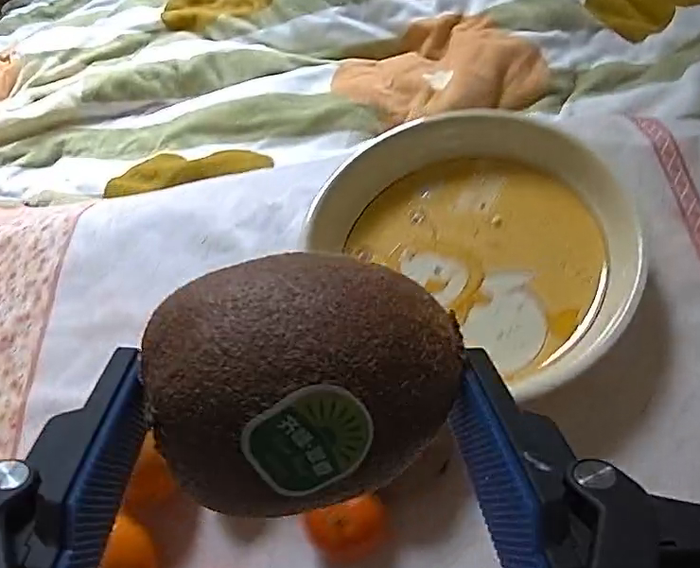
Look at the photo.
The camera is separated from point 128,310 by 38 centimetres.
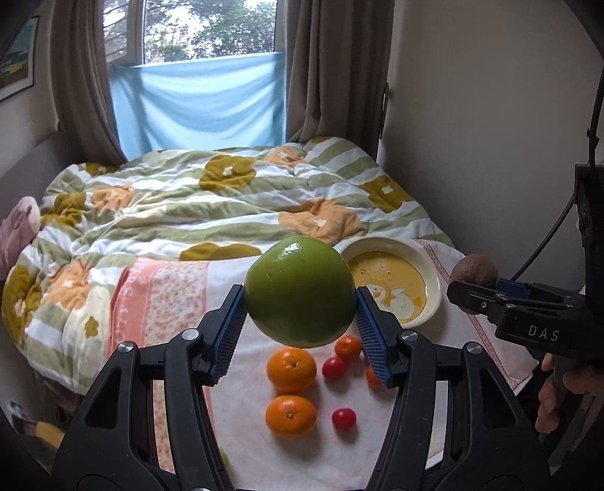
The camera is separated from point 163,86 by 104 centimetres.
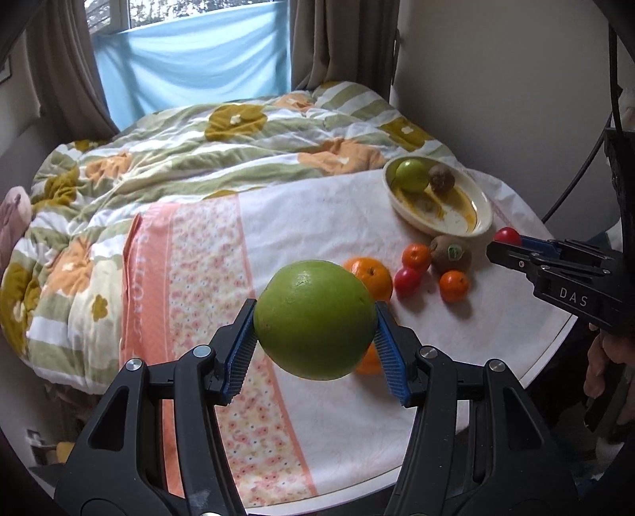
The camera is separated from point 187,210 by 34 centimetres.
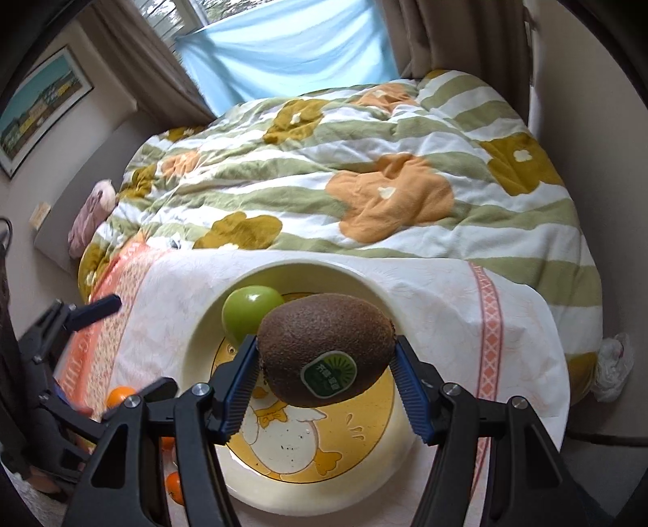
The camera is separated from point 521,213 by 36 centimetres.
